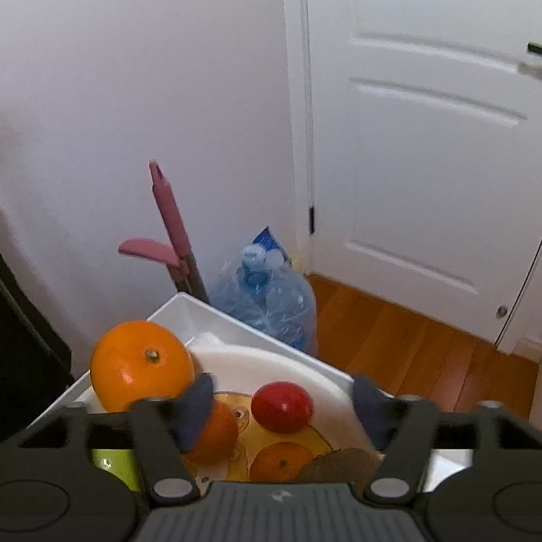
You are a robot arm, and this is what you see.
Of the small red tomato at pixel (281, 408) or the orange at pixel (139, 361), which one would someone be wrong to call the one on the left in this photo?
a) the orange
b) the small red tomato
b
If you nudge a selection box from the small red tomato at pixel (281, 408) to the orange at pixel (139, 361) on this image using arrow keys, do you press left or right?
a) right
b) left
b
